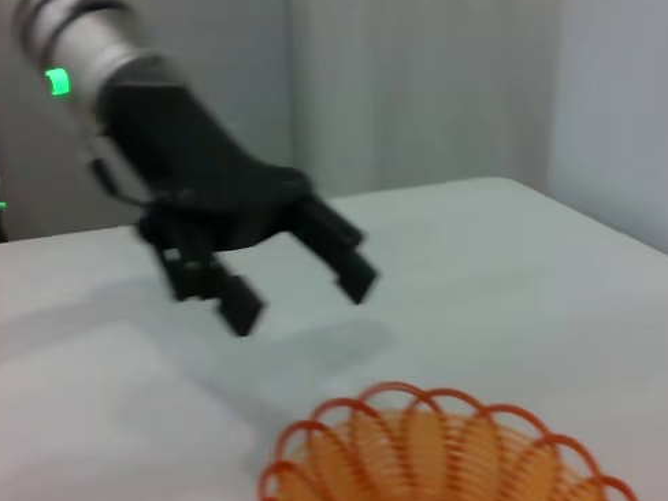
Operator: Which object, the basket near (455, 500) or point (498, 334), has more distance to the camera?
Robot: Probably point (498, 334).
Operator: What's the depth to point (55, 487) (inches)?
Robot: Roughly 16.7 inches.
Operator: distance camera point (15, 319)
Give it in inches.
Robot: Somewhere near 23.8 inches.
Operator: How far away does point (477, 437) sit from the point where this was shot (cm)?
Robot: The camera is 35.4 centimetres from point (477, 437).
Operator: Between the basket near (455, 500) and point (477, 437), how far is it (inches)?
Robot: About 1.1 inches apart.
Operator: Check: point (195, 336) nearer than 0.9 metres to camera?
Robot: yes
